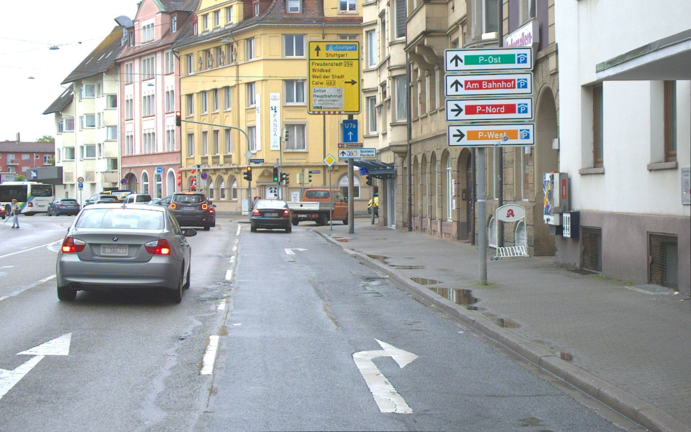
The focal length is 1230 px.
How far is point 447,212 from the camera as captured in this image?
1701 inches

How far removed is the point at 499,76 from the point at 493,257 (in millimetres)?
7338

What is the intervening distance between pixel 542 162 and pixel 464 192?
34.9 ft

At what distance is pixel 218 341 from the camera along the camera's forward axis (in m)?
13.0

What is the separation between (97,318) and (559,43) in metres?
13.8

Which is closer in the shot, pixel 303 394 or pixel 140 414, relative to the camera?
pixel 140 414

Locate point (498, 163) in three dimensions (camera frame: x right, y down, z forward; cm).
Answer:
(413, -127, 3278)

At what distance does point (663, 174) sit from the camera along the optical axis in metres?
19.1

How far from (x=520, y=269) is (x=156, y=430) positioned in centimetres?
1609

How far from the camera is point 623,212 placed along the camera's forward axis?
21.2 metres

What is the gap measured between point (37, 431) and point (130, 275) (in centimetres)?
817

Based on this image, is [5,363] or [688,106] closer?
[5,363]

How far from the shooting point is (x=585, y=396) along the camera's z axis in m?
10.2

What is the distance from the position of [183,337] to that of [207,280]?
8248 millimetres

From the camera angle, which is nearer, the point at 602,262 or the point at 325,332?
the point at 325,332

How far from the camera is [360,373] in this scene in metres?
11.0

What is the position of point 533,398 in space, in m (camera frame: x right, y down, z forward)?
(1.55, 1.51, 10.03)

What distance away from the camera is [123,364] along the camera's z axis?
1120 cm

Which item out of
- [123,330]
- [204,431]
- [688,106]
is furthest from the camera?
[688,106]

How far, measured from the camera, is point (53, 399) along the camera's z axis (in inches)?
371

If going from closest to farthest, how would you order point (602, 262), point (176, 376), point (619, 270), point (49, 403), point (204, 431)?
point (204, 431) → point (49, 403) → point (176, 376) → point (619, 270) → point (602, 262)

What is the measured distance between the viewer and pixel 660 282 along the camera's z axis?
1919cm

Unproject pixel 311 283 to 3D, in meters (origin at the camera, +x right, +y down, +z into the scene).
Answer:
(-0.54, 1.24, 21.35)
